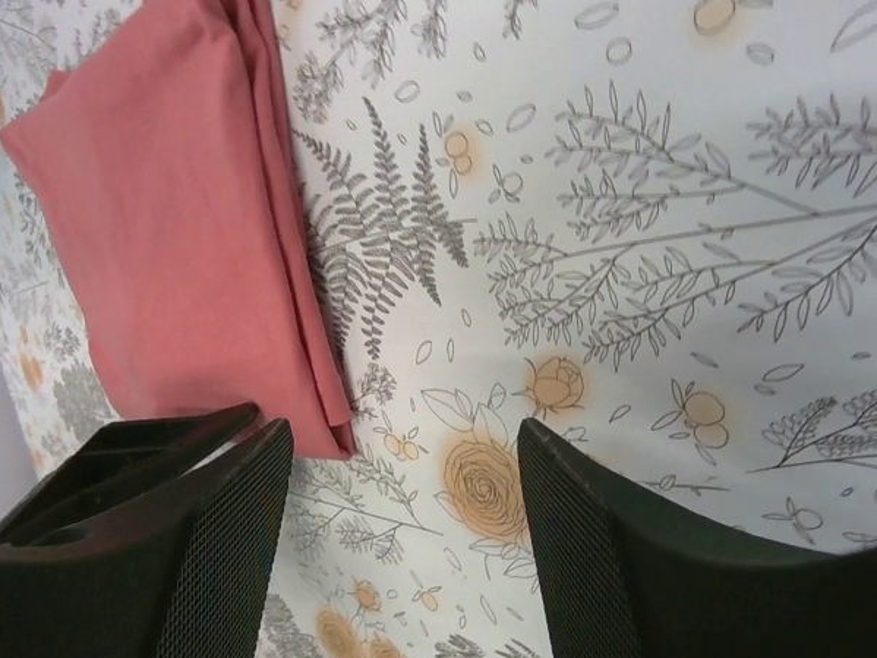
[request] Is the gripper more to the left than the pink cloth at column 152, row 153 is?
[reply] no
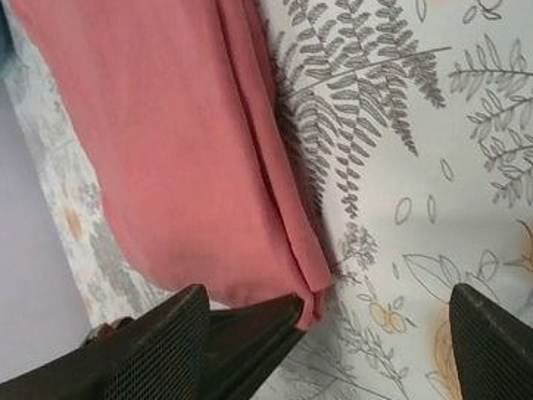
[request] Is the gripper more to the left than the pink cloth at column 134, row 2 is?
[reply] no
